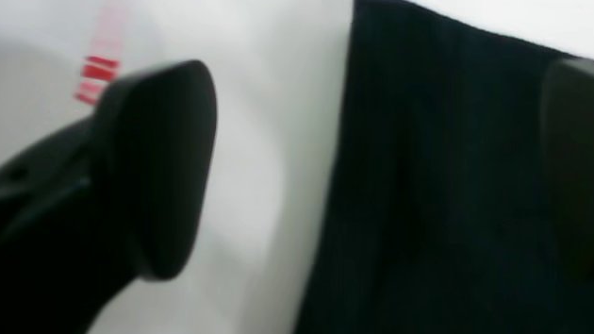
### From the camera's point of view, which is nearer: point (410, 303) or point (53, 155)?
Point (53, 155) is nearer.

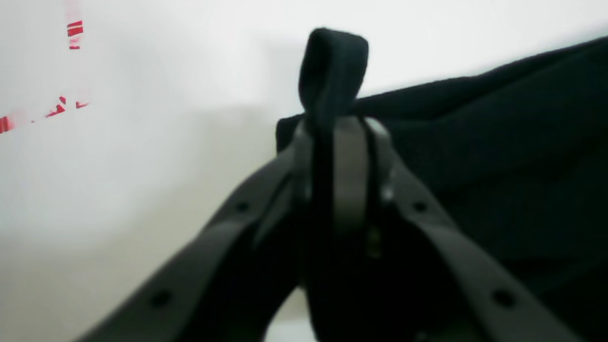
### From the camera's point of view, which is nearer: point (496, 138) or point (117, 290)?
Point (496, 138) is nearer.

